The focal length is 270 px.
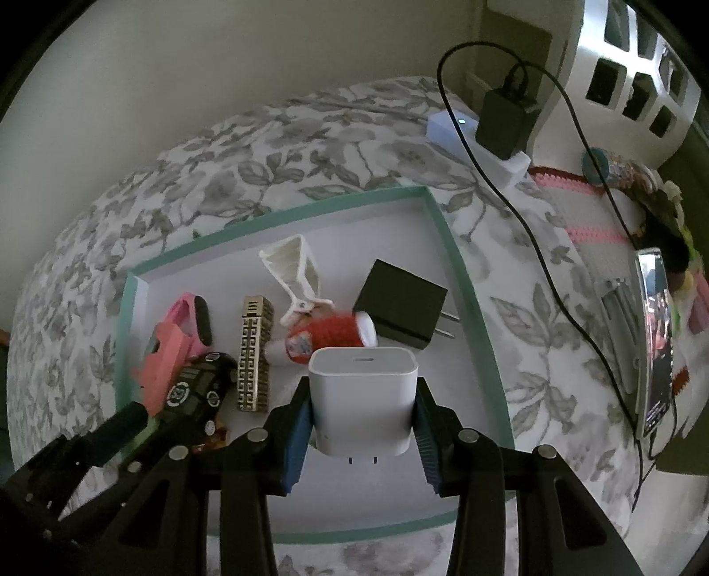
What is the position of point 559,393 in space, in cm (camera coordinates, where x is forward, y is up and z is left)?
(16.1, -6.2, -15.3)

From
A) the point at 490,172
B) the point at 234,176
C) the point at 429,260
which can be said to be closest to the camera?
the point at 429,260

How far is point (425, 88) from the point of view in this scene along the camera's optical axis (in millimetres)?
311

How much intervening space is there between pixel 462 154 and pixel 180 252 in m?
0.29

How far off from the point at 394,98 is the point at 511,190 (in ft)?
0.73

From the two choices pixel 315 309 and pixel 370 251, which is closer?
pixel 315 309

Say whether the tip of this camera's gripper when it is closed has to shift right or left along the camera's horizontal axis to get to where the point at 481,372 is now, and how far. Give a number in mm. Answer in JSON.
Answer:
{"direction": "right", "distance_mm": 80}

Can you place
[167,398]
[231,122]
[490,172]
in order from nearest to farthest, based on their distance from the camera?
1. [167,398]
2. [490,172]
3. [231,122]

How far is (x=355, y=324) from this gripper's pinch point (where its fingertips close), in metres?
0.03

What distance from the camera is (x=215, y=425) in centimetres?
15.0

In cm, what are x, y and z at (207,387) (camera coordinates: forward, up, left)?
(14.8, -4.7, 9.5)

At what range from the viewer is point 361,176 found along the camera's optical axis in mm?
243

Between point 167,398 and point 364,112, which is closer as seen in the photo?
point 167,398

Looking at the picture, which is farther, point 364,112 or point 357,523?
point 364,112

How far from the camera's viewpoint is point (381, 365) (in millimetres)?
102

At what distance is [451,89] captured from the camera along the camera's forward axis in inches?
14.96

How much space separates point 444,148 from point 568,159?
179mm

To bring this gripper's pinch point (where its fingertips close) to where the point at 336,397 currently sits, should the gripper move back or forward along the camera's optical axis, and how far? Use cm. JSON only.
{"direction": "back", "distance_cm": 3.2}

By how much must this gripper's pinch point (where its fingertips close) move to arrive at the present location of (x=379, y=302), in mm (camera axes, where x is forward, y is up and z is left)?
(35, 42, -11)

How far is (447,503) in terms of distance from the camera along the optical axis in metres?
0.14

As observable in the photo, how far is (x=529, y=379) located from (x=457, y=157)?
0.23 metres

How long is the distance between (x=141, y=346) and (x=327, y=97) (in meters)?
0.41

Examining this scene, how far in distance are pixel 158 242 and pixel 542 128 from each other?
1.463ft

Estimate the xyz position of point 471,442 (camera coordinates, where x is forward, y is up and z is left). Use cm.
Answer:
(7.2, -4.0, -3.5)

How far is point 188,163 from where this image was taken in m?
0.29

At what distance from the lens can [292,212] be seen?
20.1cm

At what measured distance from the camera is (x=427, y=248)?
0.20 metres
